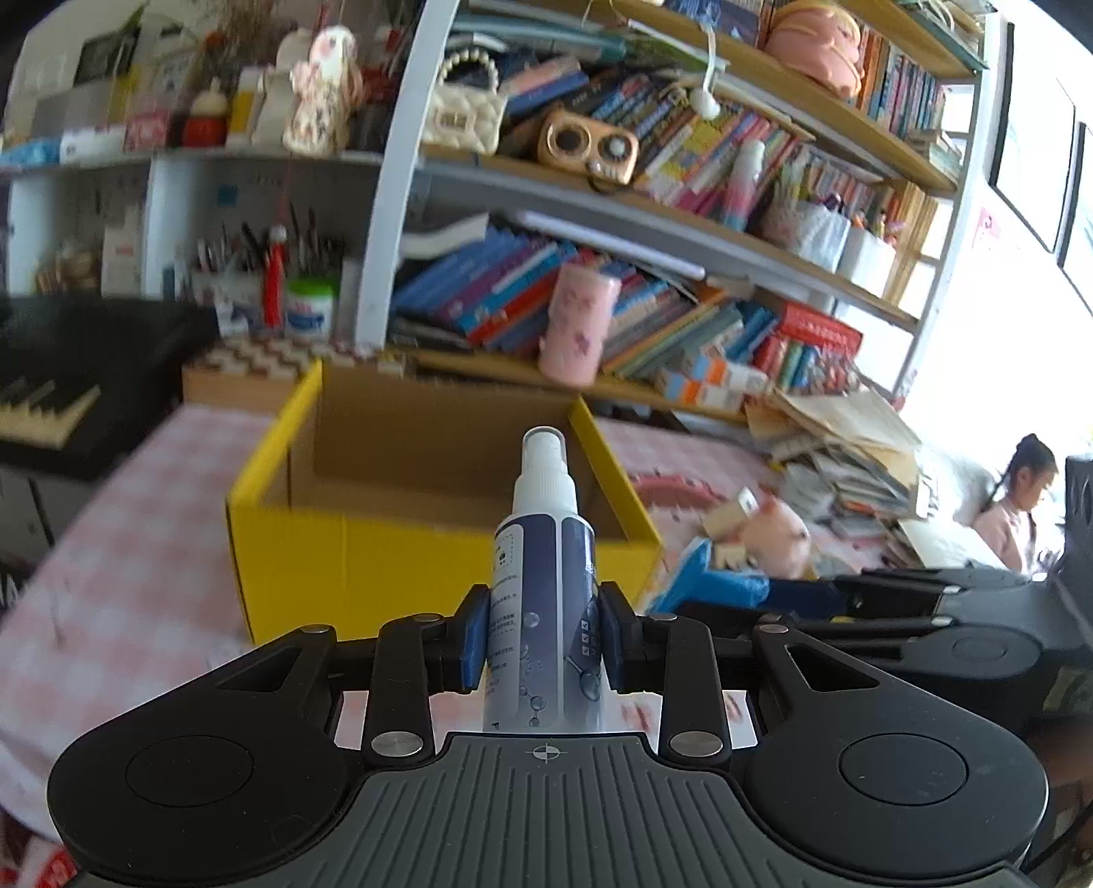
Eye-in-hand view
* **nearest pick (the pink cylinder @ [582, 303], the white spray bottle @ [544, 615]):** the white spray bottle
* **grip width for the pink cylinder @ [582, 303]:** 8 centimetres
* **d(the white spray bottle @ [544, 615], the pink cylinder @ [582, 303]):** 61 centimetres
